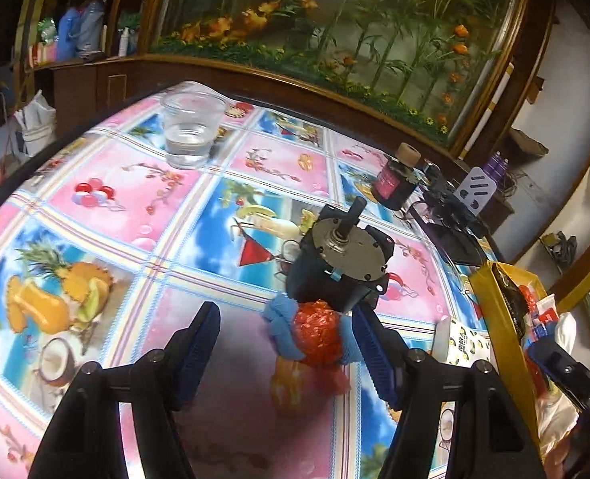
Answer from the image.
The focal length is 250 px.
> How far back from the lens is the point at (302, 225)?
Approx. 249 mm
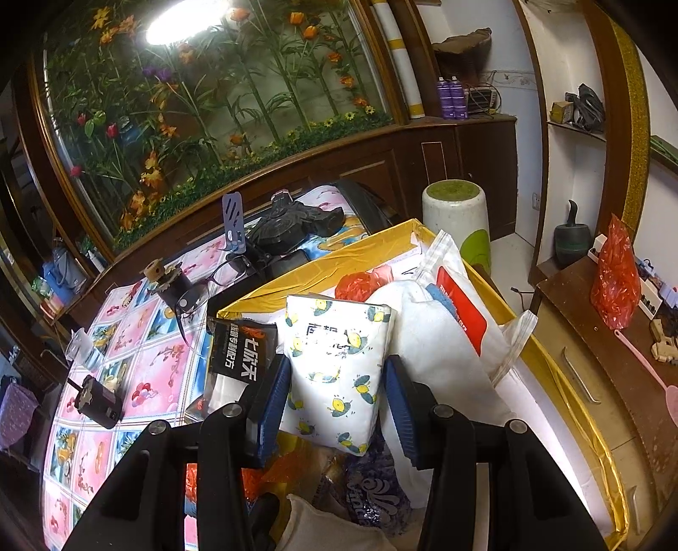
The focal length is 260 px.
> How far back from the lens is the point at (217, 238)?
Approx. 562 mm
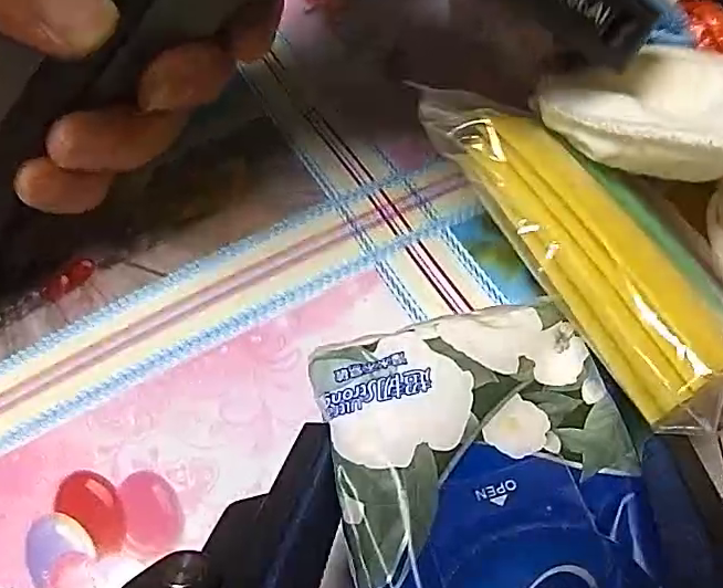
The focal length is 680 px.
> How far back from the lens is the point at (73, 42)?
Approx. 111 mm
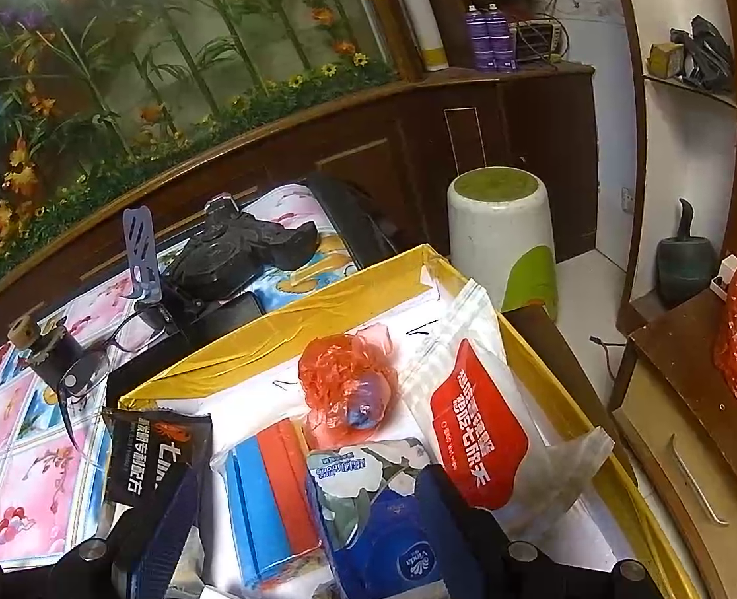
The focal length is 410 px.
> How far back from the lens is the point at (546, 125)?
Approx. 1141 mm
